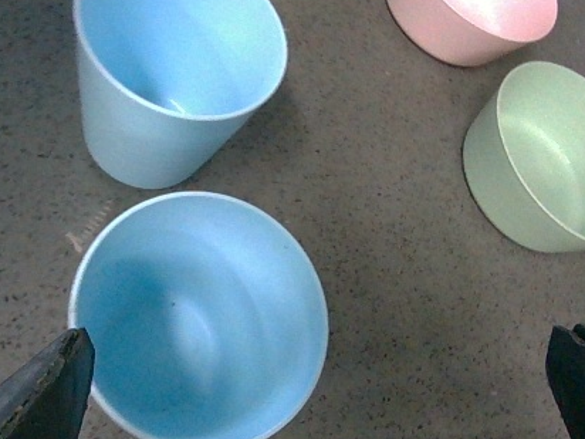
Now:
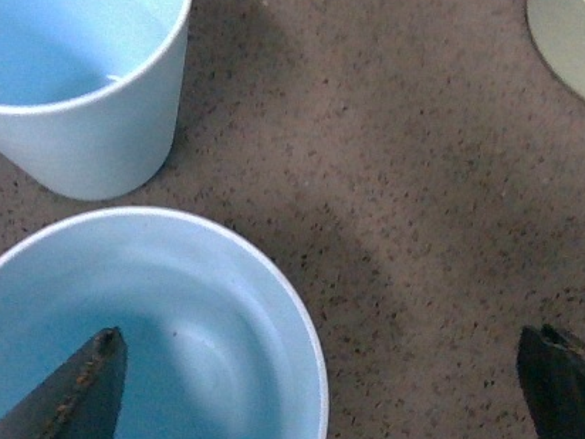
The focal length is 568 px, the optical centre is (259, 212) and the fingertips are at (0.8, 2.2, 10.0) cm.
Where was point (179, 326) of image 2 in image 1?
[178, 299]
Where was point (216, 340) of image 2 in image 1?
[205, 318]
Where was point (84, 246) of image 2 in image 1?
[178, 215]
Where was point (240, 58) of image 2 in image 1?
[260, 115]
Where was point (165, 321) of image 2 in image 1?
[169, 292]
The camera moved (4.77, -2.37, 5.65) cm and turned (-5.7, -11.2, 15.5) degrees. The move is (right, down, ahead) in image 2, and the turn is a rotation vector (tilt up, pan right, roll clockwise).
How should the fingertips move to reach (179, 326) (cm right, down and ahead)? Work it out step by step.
Same point in image 1: (178, 299)
Lens distortion: small
Corrected for the turn = (178, 299) rotated by (5.7, 11.2, -15.5) degrees = (307, 245)
Disparity in x = 307 - 179 = 128 px
Pixels from centre = 307 - 259 = 48 px
Depth = (focal length * move right - pixels from centre * move ahead) / disparity = (568 * 4.77 - 48 * 5.65) / 128 = (2709.36 - 271.2) / 128 = 2438.16 / 128 = 19.0 cm
Right of the camera = (x - centre x) * depth / focal length = (179 - 259) * 19.0 / 568 = -2.7 cm
Down from the camera = (y - centre y) * depth / focal length = (326 - 212) * 19.0 / 568 = 3.8 cm
From the fingertips = (right, down, depth) - fingertips = (-2.7, 3.8, 19.0) - (0.8, 2.2, 10.0) = (-3.5, 1.6, 9.0) cm
If I closed now, would that point be between the fingertips? no
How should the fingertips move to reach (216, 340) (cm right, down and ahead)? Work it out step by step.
Same point in image 1: (205, 318)
Lens distortion: small
Corrected for the turn = (205, 318) rotated by (5.7, 11.2, -15.5) degrees = (338, 257)
Disparity in x = 338 - 216 = 122 px
Pixels from centre = 338 - 259 = 79 px
Depth = (focal length * move right - pixels from centre * move ahead) / disparity = (568 * 4.77 - 79 * 5.65) / 122 = (2709.36 - 446.35) / 122 = 2263.01 / 122 = 18.5 cm
Right of the camera = (x - centre x) * depth / focal length = (216 - 259) * 18.5 / 568 = -1.4 cm
Down from the camera = (y - centre y) * depth / focal length = (340 - 212) * 18.5 / 568 = 4.2 cm
From the fingertips = (right, down, depth) - fingertips = (-1.4, 4.2, 18.5) - (0.8, 2.2, 10.0) = (-2.2, 2.0, 8.5) cm
If I closed now, would that point be between the fingertips? no
